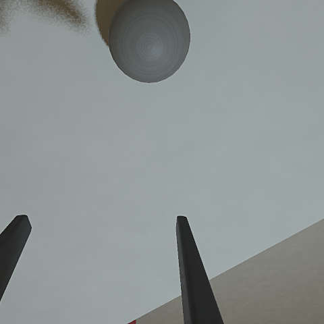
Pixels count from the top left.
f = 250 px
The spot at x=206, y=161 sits 31.9 centimeters from the camera.
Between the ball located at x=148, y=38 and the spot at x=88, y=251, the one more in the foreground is the ball located at x=148, y=38.
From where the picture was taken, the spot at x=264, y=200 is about 36.1 centimeters away.
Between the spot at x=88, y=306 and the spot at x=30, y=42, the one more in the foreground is the spot at x=30, y=42.
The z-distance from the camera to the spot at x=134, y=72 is 19.7 centimeters.
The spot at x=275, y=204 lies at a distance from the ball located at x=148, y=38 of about 29.3 centimeters.
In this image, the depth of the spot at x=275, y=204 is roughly 36.6 centimeters.
